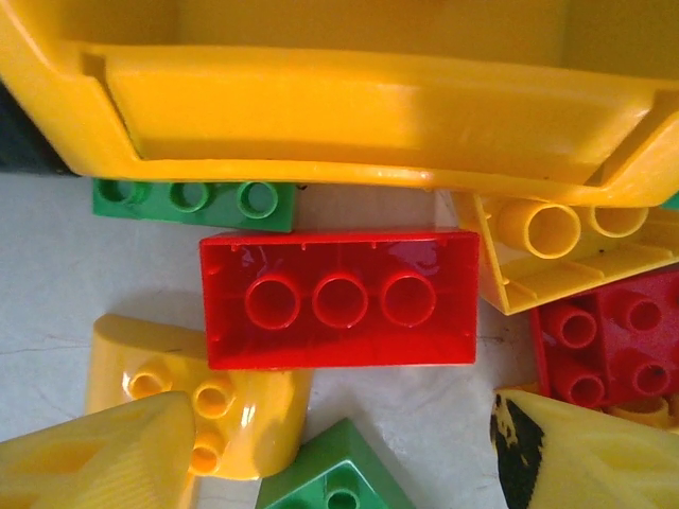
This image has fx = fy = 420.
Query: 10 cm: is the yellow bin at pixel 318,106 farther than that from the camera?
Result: No.
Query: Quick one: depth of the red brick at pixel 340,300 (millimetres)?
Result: Roughly 100 mm.
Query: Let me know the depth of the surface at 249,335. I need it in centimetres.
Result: Roughly 10.2 cm.
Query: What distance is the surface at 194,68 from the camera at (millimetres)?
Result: Roughly 66 mm.
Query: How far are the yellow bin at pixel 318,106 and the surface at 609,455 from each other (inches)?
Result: Roughly 3.1 in.
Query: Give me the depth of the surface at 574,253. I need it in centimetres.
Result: Roughly 10.1 cm.
